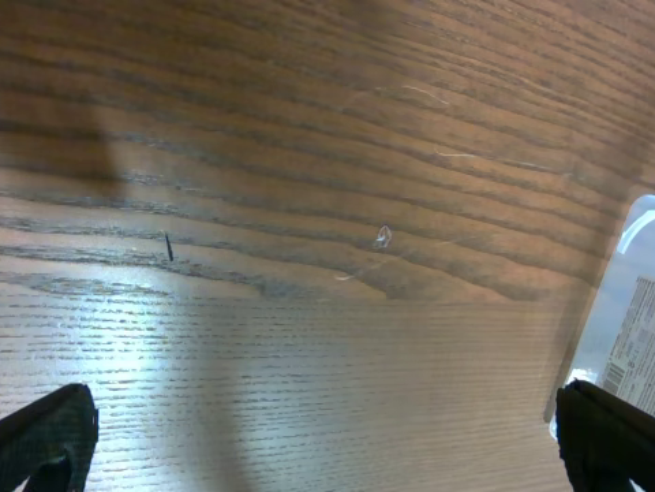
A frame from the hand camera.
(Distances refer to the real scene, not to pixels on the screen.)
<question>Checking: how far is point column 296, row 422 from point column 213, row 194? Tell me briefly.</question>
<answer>Roughly 0.116m in a straight line.</answer>
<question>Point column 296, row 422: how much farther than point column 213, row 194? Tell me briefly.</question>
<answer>Something like 0.046m.</answer>
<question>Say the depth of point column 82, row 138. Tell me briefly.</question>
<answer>Approximately 0.145m.</answer>
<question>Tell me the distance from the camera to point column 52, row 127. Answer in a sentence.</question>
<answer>I'd say 0.142m.</answer>
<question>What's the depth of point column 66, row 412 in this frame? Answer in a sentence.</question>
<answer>It's about 0.077m away.</answer>
